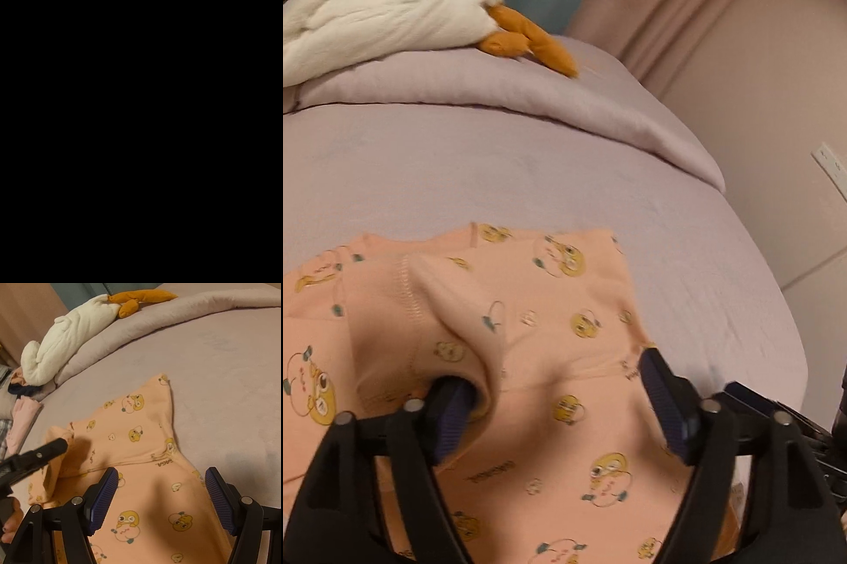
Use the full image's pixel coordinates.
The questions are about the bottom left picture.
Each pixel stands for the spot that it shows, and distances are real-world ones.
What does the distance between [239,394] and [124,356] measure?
0.355 metres

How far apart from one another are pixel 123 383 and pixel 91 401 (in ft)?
0.321

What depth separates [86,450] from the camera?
28.4cm

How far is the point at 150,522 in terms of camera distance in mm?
157

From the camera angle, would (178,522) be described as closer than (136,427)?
Yes

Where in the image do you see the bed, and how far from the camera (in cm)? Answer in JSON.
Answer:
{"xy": [265, 382], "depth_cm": 18.1}

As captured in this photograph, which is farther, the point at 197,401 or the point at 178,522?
the point at 197,401

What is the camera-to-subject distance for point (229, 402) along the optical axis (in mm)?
195

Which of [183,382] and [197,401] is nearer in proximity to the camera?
[197,401]

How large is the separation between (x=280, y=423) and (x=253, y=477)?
0.082 meters

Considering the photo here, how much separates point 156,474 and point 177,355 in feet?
0.856

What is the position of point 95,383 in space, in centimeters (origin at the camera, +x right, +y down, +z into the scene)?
(-13.3, -11.6, 43.6)

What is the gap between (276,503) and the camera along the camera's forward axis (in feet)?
0.325

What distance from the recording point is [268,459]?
12.9cm

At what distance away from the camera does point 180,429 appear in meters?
0.210

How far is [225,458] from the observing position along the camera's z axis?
0.159 metres

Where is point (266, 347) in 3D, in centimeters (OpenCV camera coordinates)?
(24.8, -16.1, 21.3)

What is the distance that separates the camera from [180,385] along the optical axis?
10.32 inches
